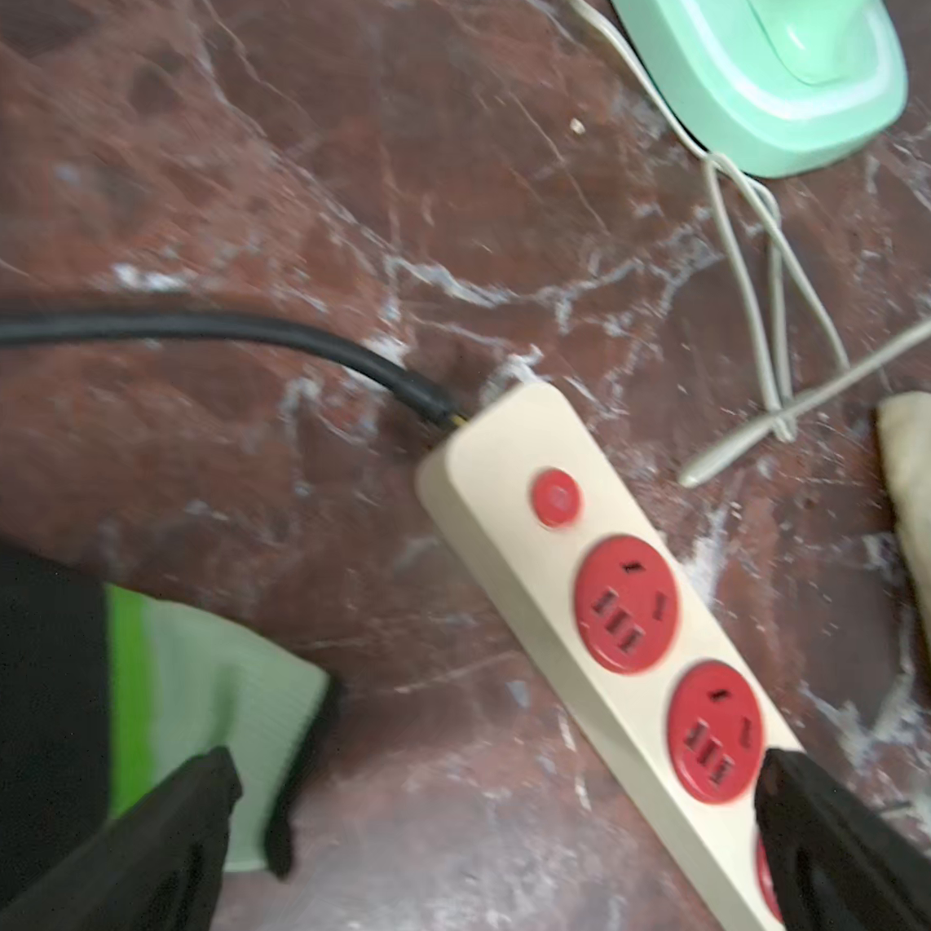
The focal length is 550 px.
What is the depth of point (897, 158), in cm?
33.8
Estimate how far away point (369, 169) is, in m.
0.188
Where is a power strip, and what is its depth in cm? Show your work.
Location: (522, 491)
Opposite edges: (579, 724), (718, 626)
Apparent span = √((718 − 579)² + (724 − 626)²) = 170 px
True span ≈ 5.1 cm
Depth = focal length × true span / apparent span = 550 × 5.1 / 170 = 16.5 cm
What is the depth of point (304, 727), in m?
0.122
